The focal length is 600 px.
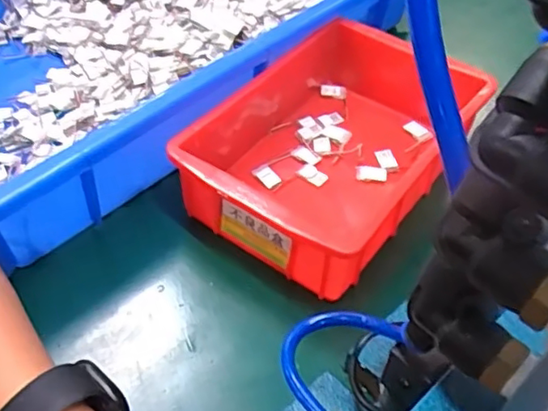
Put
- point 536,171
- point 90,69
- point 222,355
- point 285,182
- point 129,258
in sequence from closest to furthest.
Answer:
point 536,171
point 222,355
point 129,258
point 285,182
point 90,69

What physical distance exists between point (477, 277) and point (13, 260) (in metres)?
0.305

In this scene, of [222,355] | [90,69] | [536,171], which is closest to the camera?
[536,171]

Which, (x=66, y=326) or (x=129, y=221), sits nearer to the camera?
(x=66, y=326)

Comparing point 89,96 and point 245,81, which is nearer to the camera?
point 245,81

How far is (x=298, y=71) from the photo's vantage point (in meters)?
0.460

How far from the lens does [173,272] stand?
37.1 cm

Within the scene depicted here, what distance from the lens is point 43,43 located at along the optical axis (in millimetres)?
509

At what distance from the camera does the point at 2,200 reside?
0.986 ft

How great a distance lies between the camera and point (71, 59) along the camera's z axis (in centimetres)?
49.3

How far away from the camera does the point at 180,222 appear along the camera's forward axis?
39.5 centimetres

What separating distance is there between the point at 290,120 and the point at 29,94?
0.206 m

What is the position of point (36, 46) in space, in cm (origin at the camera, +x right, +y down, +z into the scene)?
(-20.7, -13.8, 51.0)

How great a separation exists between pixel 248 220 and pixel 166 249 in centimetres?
6.0

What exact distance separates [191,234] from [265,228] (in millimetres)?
59

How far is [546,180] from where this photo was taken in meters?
0.097

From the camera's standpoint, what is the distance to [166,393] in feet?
1.045

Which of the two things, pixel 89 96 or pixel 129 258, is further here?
pixel 89 96

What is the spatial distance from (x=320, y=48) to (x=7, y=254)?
0.269 meters

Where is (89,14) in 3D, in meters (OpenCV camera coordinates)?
(-0.164, -0.168, 0.521)

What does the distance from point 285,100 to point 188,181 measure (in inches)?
5.32

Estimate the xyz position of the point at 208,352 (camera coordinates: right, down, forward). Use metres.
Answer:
(-0.037, 0.083, 0.335)

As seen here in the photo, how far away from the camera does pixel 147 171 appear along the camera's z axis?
0.393 metres
